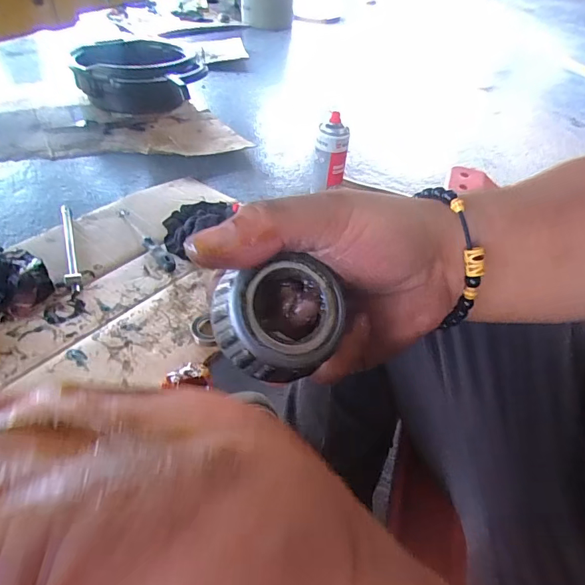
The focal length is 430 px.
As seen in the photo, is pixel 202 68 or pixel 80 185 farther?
pixel 202 68

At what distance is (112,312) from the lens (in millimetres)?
706

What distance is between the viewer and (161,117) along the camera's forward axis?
1.310 m

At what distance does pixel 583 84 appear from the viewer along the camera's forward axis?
1.766 meters

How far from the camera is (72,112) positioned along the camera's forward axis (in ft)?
4.250

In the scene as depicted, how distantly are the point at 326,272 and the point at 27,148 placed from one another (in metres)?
1.220

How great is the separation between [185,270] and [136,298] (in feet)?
0.329

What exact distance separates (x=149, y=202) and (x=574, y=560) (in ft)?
2.926

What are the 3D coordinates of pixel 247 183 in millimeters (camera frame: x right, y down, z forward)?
(-111, -270, 1069)

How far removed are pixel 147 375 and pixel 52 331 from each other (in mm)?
183

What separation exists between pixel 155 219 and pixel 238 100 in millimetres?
808

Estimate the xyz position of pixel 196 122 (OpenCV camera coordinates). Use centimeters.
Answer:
(-29.1, -51.4, 130.9)

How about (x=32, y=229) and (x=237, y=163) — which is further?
(x=237, y=163)

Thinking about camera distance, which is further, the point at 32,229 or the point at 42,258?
the point at 32,229

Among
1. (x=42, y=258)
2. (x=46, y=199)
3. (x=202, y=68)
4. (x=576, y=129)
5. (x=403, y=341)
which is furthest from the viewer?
(x=576, y=129)

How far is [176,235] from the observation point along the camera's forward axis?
85.6cm

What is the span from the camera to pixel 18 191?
38.21 inches

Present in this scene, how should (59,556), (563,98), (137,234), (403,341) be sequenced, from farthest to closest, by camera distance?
1. (563,98)
2. (137,234)
3. (403,341)
4. (59,556)

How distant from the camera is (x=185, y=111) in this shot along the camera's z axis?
1.346m

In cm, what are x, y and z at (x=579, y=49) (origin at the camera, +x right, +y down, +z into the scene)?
(143.0, -121.1, 215.5)

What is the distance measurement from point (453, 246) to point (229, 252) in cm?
11.6

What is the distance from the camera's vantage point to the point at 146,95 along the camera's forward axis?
1258 mm

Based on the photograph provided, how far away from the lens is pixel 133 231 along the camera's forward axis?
86.7 cm
